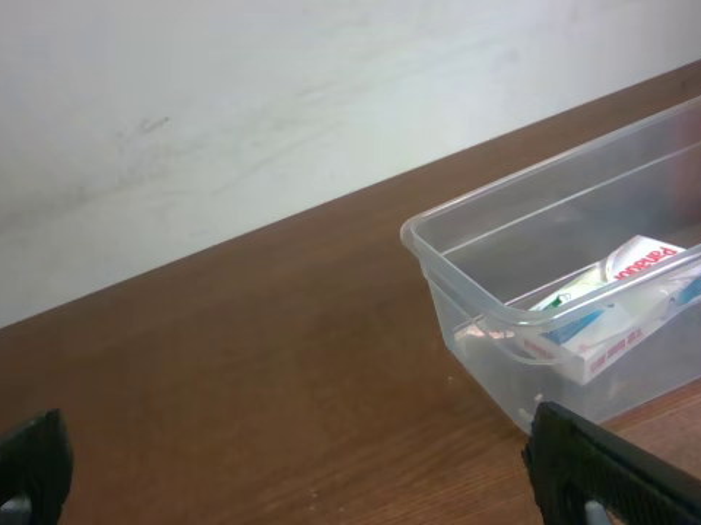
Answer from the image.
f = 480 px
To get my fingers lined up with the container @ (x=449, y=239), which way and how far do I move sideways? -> Right by 99 mm.
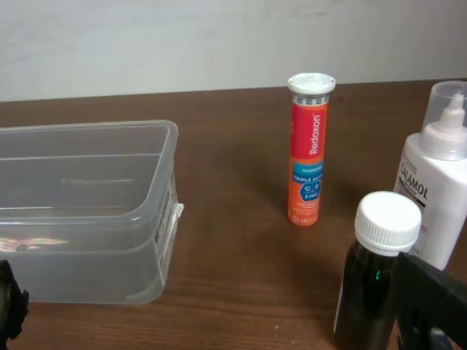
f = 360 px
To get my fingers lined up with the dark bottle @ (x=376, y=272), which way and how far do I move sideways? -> Right by 98 mm.
